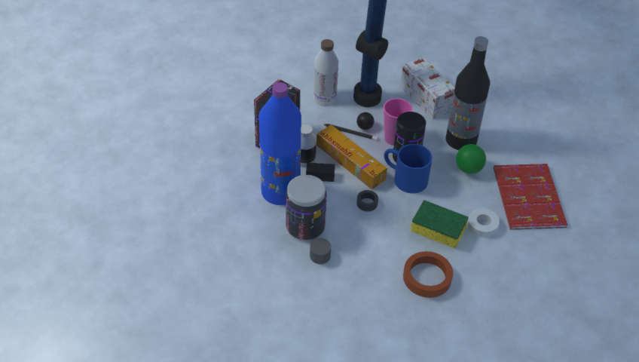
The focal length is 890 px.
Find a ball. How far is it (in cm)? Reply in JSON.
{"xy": [365, 121], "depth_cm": 212.9}
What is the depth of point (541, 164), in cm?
208.5
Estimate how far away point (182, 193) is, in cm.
200.7
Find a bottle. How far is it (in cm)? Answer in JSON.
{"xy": [469, 99], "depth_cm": 200.1}
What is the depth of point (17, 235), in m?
1.914
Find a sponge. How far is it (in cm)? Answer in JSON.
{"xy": [439, 224], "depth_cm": 191.8}
